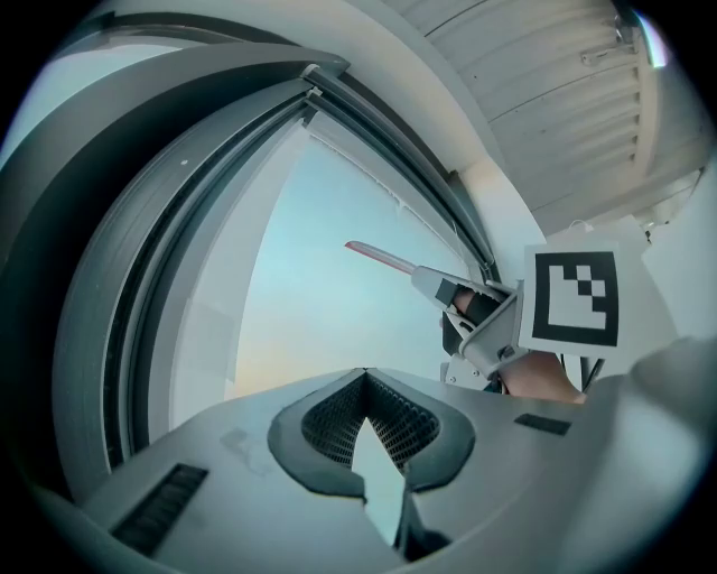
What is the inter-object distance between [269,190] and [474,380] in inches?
11.37

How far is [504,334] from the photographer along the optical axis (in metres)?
0.082

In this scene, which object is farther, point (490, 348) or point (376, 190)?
point (376, 190)

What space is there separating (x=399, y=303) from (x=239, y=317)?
23.1cm

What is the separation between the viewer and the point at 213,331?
112mm

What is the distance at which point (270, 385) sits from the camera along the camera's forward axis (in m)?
0.132

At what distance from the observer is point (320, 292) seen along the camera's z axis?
0.638 ft

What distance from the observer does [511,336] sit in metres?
0.079

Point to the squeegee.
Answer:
(385,261)

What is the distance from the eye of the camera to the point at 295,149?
224mm

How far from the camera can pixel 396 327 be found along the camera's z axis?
263 mm

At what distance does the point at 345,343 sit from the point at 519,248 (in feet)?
2.772

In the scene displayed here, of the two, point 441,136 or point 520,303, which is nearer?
point 520,303

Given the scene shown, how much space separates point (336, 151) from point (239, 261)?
0.302m

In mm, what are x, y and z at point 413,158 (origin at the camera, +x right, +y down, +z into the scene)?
(104, -259, 288)

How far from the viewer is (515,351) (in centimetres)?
7.4

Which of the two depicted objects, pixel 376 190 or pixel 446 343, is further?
pixel 376 190

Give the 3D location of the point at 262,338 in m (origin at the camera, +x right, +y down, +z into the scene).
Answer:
(-0.091, 0.047, 0.139)
